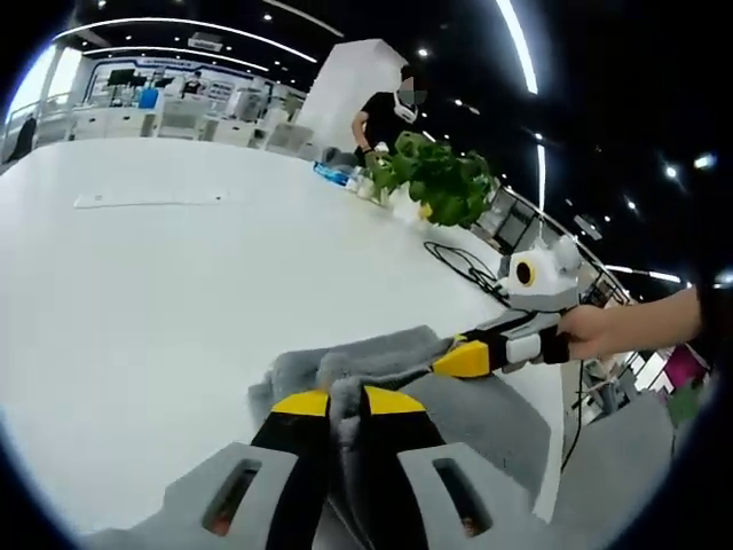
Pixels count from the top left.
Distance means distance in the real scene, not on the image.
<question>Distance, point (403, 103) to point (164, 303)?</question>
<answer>1671 millimetres</answer>
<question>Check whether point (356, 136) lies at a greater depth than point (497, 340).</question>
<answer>yes</answer>
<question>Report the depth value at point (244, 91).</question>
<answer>2322 millimetres</answer>
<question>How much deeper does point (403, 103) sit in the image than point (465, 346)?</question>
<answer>1075 millimetres</answer>
